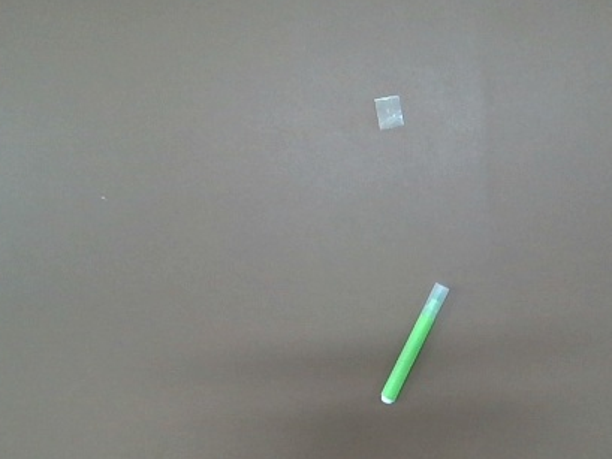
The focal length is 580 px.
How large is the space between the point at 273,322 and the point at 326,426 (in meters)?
0.122

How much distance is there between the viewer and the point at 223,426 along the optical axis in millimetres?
602

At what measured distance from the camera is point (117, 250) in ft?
2.015

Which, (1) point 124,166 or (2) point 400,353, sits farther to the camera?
(1) point 124,166

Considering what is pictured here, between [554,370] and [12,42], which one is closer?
[554,370]

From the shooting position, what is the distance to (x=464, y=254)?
1.826ft

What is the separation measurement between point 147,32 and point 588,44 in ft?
1.392

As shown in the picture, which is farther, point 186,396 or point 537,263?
point 186,396

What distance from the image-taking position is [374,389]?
57.5 centimetres

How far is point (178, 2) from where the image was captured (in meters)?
0.595

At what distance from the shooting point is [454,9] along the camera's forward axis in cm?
55.2

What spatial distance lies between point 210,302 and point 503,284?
295mm

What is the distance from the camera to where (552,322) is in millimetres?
544

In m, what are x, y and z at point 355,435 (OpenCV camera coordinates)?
(0.051, 0.212, 0.579)

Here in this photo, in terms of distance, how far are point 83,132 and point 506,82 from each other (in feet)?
1.380

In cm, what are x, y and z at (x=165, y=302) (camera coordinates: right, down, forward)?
(-14.3, 7.6, 60.8)

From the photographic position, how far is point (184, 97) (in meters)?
0.597
